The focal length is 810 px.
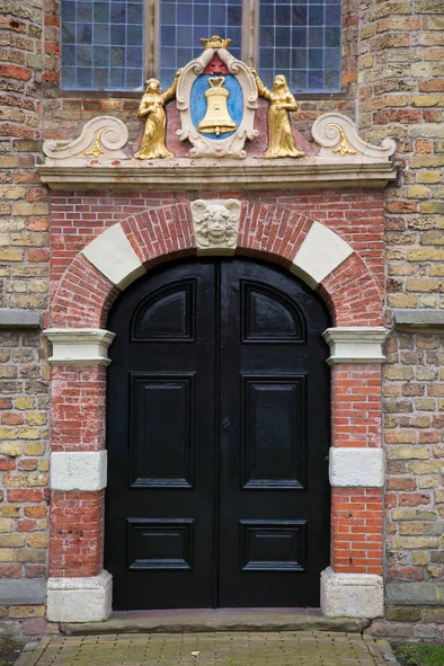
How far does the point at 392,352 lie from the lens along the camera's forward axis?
6.86 metres

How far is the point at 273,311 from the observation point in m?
7.18

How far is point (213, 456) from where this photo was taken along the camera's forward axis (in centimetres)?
706

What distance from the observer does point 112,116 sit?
7.06 metres

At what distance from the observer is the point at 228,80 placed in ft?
22.8

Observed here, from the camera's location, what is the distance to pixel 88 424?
267 inches

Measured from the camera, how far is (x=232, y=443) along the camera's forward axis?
7075 millimetres

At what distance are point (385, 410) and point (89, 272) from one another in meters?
2.77

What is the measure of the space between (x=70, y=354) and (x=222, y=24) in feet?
10.9

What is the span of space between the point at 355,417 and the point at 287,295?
1.22 metres

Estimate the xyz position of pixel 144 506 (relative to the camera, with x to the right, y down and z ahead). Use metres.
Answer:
(-0.67, 1.51, 7.05)

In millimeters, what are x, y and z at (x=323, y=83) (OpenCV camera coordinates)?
(926, -2261, 7350)

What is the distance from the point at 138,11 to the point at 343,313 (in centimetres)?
334

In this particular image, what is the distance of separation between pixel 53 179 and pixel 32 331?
1.30 m

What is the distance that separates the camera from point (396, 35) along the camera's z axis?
7002mm

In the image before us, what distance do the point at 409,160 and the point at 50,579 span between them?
183 inches

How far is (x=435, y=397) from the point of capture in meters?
6.84

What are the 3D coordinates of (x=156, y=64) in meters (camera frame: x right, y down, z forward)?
(-0.60, -2.43, 7.34)
